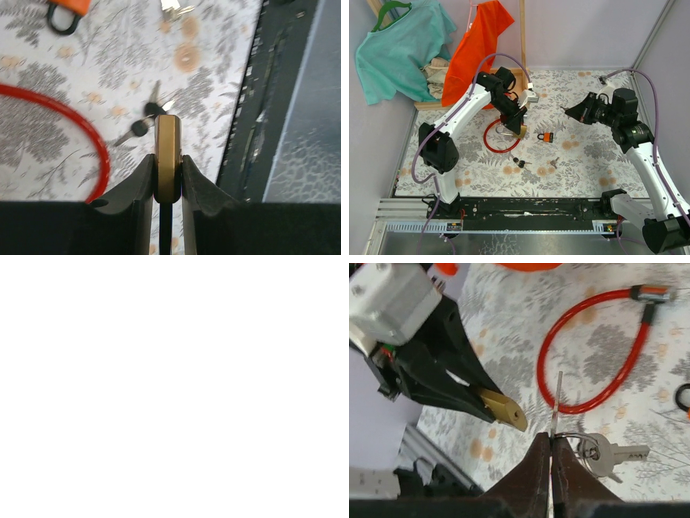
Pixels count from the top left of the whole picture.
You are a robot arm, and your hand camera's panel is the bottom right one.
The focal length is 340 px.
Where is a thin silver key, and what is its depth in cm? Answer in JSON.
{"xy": [556, 401], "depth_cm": 51.7}
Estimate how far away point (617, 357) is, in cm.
47.4
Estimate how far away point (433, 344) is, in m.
0.28
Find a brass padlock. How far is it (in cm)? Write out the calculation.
Pixel: (504, 411)
Edge pixels: (481, 398), (526, 421)
Apparent size = √((526 - 481)² + (421 - 398)²) = 51 px
Real size ≈ 4.8 cm
Depth = focal length · real size / apparent size = 340 · 4.8 / 51 = 32.0 cm
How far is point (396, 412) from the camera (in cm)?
84.9
